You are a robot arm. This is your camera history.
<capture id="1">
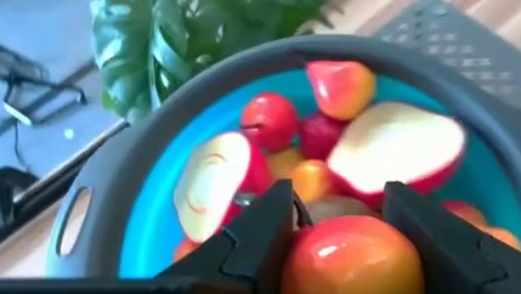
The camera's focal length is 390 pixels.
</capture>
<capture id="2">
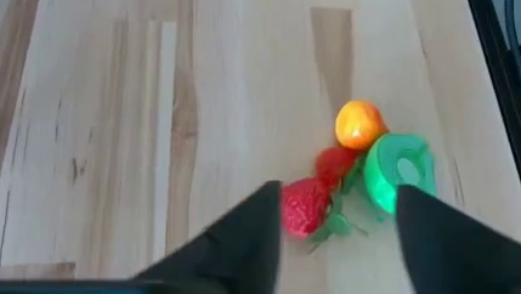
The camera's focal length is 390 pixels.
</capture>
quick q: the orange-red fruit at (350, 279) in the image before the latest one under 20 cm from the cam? Yes.
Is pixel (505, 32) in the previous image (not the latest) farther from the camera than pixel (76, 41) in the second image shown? Yes.
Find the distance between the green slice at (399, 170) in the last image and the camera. About 22.5 cm.
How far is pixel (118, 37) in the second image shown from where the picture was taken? About 27.0 cm.
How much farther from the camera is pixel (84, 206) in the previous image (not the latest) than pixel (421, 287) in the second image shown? 12.7 cm.
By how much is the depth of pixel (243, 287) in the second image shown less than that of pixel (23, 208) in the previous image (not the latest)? 43.0 cm.
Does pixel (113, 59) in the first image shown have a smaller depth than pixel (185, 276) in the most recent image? No.
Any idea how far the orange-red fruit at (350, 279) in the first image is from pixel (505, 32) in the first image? About 46.4 cm.
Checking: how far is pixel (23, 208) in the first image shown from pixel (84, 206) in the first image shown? About 34.4 cm.
